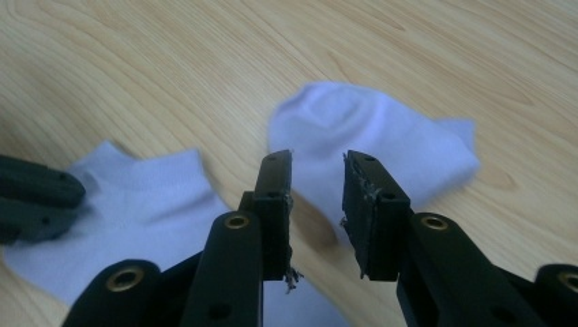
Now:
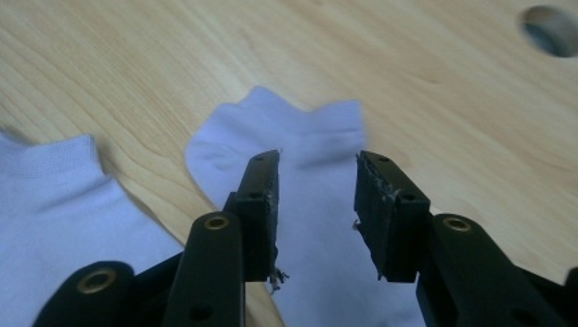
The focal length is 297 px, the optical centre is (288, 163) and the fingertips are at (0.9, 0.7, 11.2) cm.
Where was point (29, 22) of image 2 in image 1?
[134, 47]
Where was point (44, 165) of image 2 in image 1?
[153, 178]
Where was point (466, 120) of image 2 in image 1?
[570, 141]
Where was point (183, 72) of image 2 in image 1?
[276, 91]
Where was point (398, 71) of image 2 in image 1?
[489, 93]
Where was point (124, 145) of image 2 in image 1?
[225, 159]
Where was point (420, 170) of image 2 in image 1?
[530, 193]
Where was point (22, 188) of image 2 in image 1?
[132, 200]
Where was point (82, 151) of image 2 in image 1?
[189, 165]
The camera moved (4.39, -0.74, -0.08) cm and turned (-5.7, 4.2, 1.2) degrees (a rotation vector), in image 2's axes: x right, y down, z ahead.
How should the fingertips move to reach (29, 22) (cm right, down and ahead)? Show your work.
Match in image 1: (134, 47)
Lens distortion: small
Corrected for the turn = (134, 47) rotated by (5.7, -4.2, -1.2) degrees = (94, 9)
Shift in x = 94 - 29 = 65 px
Pixels from centre = 94 - 288 = -194 px
Depth = (focal length * move right - pixels from centre * move ahead) / shift = (297 * 4.39 - (-194) * (-0.08)) / 65 = (1303.83 - 15.52) / 65 = 1288.31 / 65 = 19.8 cm
Right of the camera = (x - centre x) * depth / focal length = (29 - 288) * 19.8 / 297 = -17.3 cm
Down from the camera = (y - centre y) * depth / focal length = (22 - 163) * 19.8 / 297 = -9.4 cm
Offset = (right, down, depth) - fingertips = (-17.3, -9.4, 19.8) - (0.9, 0.7, 11.2) = (-18.2, -10.1, 8.6) cm
Is that point where the fingertips would close? no
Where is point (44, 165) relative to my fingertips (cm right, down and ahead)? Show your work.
Match in image 1: (153, 178)
Lens distortion: small
Corrected for the turn = (153, 178) rotated by (5.7, -4.2, -1.2) degrees = (126, 152)
Shift in x = 126 - 44 = 82 px
Pixels from centre = 126 - 288 = -162 px
Depth = (focal length * move right - pixels from centre * move ahead) / shift = (297 * 4.39 - (-162) * (-0.08)) / 82 = (1303.83 - 12.96) / 82 = 1290.87 / 82 = 15.7 cm
Right of the camera = (x - centre x) * depth / focal length = (44 - 288) * 15.7 / 297 = -12.9 cm
Down from the camera = (y - centre y) * depth / focal length = (165 - 163) * 15.7 / 297 = 0.1 cm
Offset = (right, down, depth) - fingertips = (-12.9, 0.1, 15.7) - (0.9, 0.7, 11.2) = (-13.8, -0.6, 4.5) cm
Is that point where the fingertips would close? no
